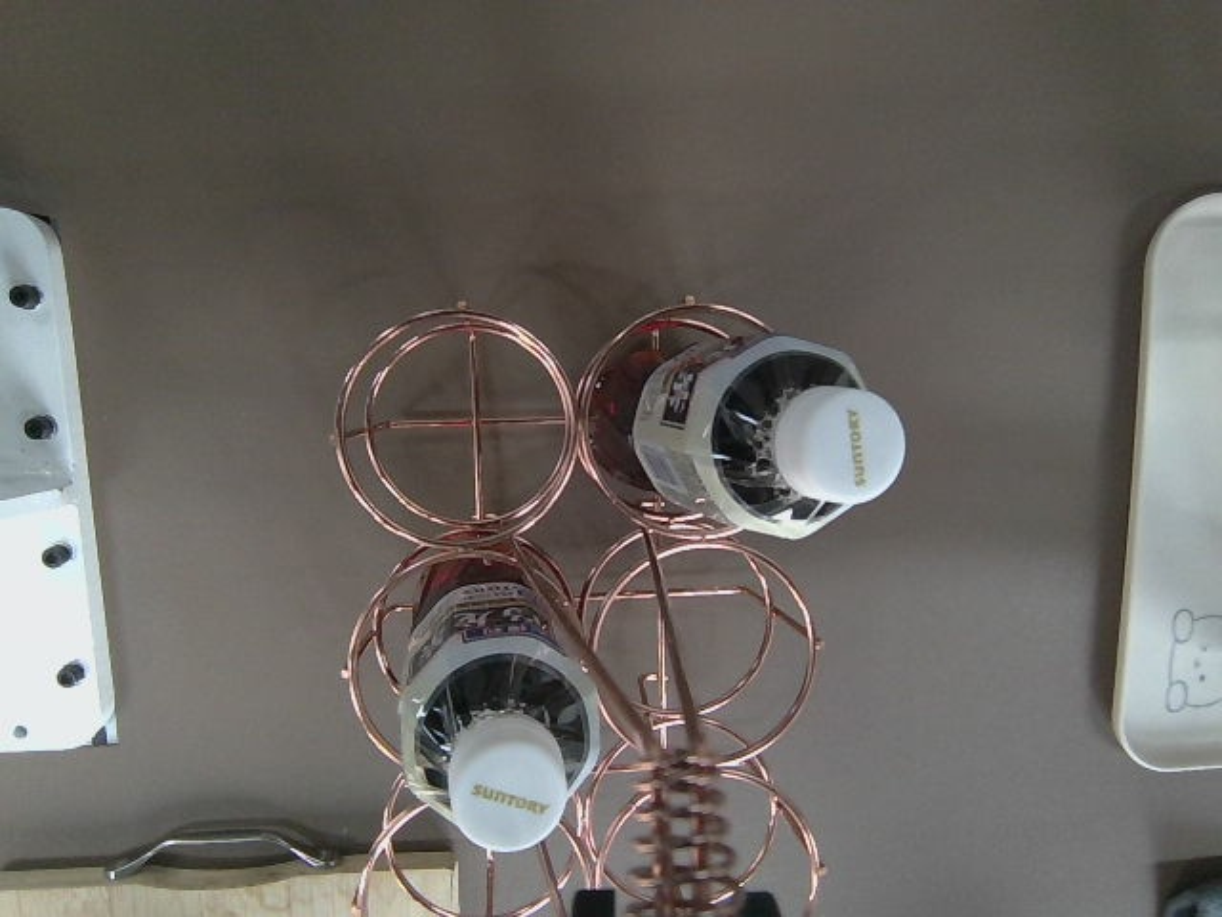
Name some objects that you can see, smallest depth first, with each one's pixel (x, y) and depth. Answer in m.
1. copper wire bottle rack: [684, 809]; 0.158 m
2. bottle with white cap: [501, 726]; 0.237 m
3. bottle with white cap: [774, 434]; 0.247 m
4. white metal plate: [56, 682]; 0.425 m
5. white plastic tray: [1167, 698]; 0.487 m

